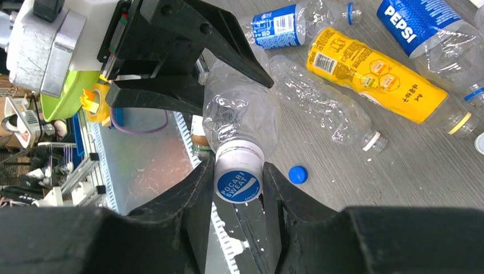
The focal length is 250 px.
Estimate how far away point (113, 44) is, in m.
0.17
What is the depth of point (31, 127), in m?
2.33
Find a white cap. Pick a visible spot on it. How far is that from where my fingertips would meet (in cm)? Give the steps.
Where the fingertips would meet: pixel (238, 165), depth ≈ 14.9 cm
White cap: pixel (239, 157), depth ≈ 14.2 cm
Forward = object depth − fingertip depth = 14.2 − 14.9 = -0.7 cm
Right of the fingertips ≈ 0.1 cm
Down from the fingertips ≈ -0.6 cm
Straight-line distance = √(forward² + right² + down²) = √((-0.7)² + 0.1² + (-0.6)²) = 0.9 cm
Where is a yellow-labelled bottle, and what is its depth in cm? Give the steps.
Position in the image: (343, 60)
Edge pixels: (383, 107), (403, 65)
Apparent size = √((403 − 383)² + (107 − 65)²) = 47 px
Real size ≈ 5.4 cm
Depth = focal length × real size / apparent size = 250 × 5.4 / 47 = 28.7 cm
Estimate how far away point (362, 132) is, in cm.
33.4
